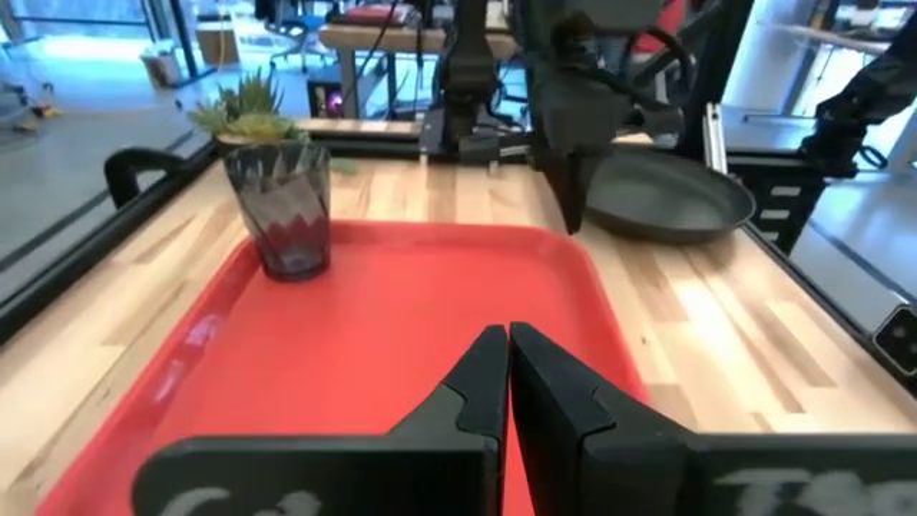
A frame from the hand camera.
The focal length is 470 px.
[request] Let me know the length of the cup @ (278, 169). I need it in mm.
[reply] ~128 millimeters
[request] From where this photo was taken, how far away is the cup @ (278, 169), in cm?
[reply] ~40.5 centimeters
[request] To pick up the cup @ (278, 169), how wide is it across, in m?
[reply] ~0.074 meters
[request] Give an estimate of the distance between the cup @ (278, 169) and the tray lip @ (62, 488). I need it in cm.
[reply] ~26.3 centimeters
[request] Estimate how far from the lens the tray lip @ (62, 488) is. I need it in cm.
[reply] ~24.5 centimeters
